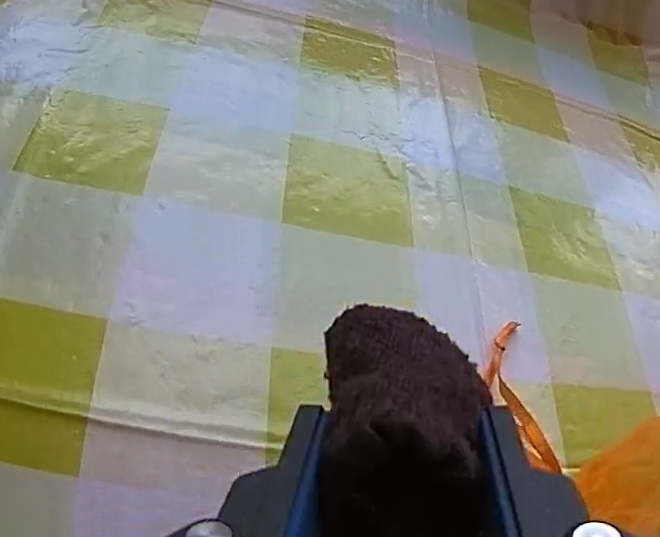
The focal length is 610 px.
Operator: Tell me the distance from the viewpoint to pixel [287, 266]. [millimeters]
Robot: 230
Operator: If I'm looking through this camera, how far away is pixel [563, 195] in millimeters?
Robot: 310
Operator: hey which is further back, pixel [76, 178] or pixel [186, 365]
Robot: pixel [76, 178]
Operator: Pixel [237, 114] — depth in millimeters?
Robot: 272
Operator: What's the distance from my viewpoint to pixel [519, 376] in millimeters?
Robot: 228
Operator: how far away is pixel [171, 390] from the camera in this shot
[millimeters]
Robot: 188
Operator: Please estimate how far pixel [519, 376] lies from pixel [76, 178]. [millimeters]
Robot: 191
Operator: For the log: distance between pixel [171, 390] and pixel [237, 114] in millimeters?
Robot: 138
